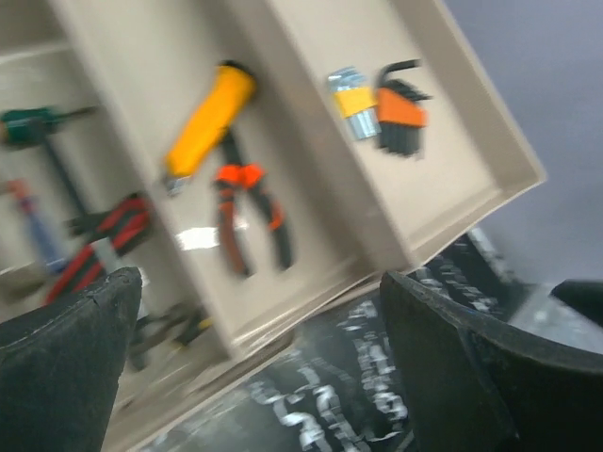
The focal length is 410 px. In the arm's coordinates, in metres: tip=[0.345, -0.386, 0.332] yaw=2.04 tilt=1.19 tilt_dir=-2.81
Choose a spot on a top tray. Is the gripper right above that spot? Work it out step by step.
Top tray: at (437, 179)
Spot straight below the gripper: (164, 324)
Gap right in the picture: about 0.207 m
Gap up in the picture: about 0.121 m
Picture right, in the arm's axes = (cos(yaw), sin(yaw)) = (cos(2.04), sin(2.04)) = (-0.452, 0.892)
Picture up, in the arm's axes = (-sin(yaw), cos(yaw)) = (-0.892, -0.452)
Move = gap right * picture right + gap up * picture up = 0.207 * (-0.452, 0.892) + 0.121 * (-0.892, -0.452) = (-0.201, 0.130) m
New position = tip + move = (0.345, -0.386) + (-0.201, 0.130) = (0.144, -0.256) m
Distance to move = sqrt((-0.201)^2 + 0.130^2) = 0.239 m
Lined up (within 0.02 m)? 0.239 >= 0.02, so no
